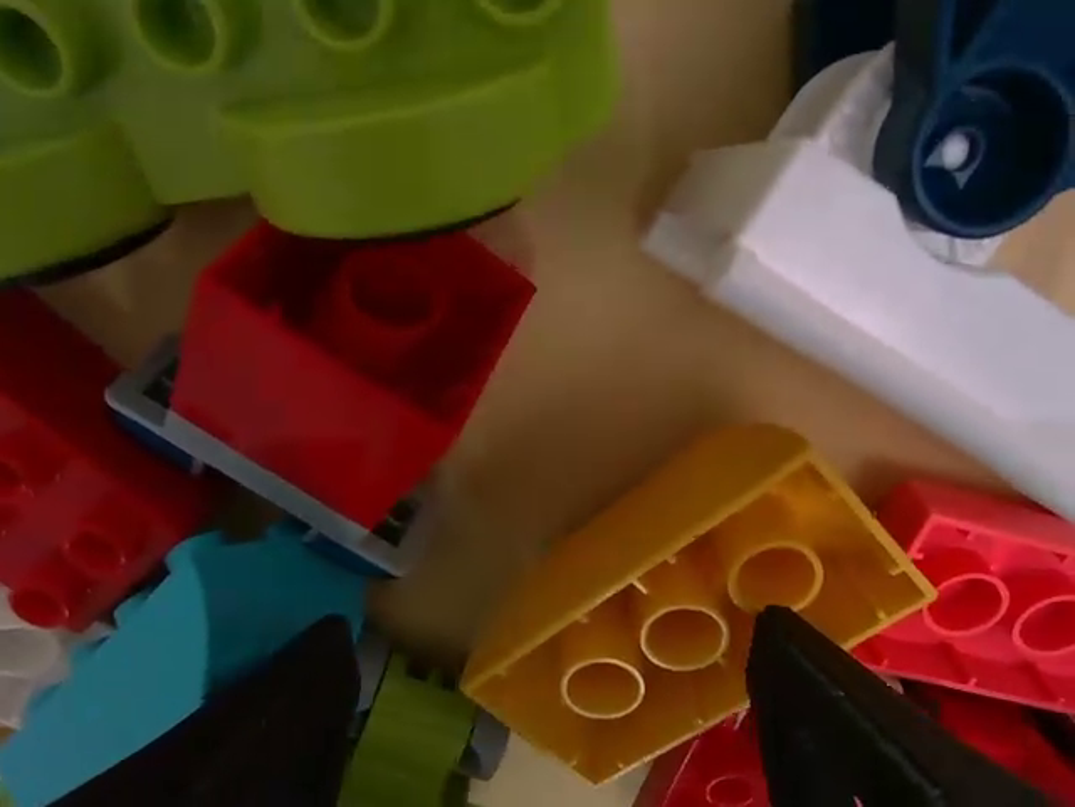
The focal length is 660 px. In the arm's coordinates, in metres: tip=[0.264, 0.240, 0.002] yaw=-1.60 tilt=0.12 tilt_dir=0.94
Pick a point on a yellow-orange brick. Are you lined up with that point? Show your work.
Yellow-orange brick: at (679, 606)
Going straight down, the gripper lands at: (559, 620)
Offset right in the image ~ 0.018 m
Offset up in the image ~ 0.007 m
Image right, in the arm's axes = (cos(yaw), sin(yaw)) = (cos(-1.60), sin(-1.60)) = (-0.029, -1.000)
Image up, in the arm's axes = (-sin(yaw), cos(yaw)) = (1.000, -0.029)
Move = offset right * image right + offset up * image up = 0.018 * (-0.029, -1.000) + 0.007 * (1.000, -0.029) = (0.006, -0.018) m
New position = tip + move = (0.264, 0.240) + (0.006, -0.018) = (0.270, 0.222) m
Distance to move = sqrt(0.006**2 + (-0.018)**2) = 0.019 m
Lined up (within 0.02 m)? 0.019 < 0.02, so yes
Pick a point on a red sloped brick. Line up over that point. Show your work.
Red sloped brick: at (343, 379)
Going straight down, the gripper lands at: (559, 620)
Offset right in the image ~ -0.023 m
Offset up in the image ~ 0.043 m
Image right, in the arm's axes = (cos(yaw), sin(yaw)) = (cos(-1.60), sin(-1.60)) = (-0.029, -1.000)
Image up, in the arm's axes = (-sin(yaw), cos(yaw)) = (1.000, -0.029)
Move = offset right * image right + offset up * image up = -0.023 * (-0.029, -1.000) + 0.043 * (1.000, -0.029) = (0.044, 0.022) m
New position = tip + move = (0.264, 0.240) + (0.044, 0.022) = (0.308, 0.262) m
Distance to move = sqrt(0.044**2 + 0.022**2) = 0.049 m
Lined up before the move (within 0.02 m)? 0.049 >= 0.02, so no
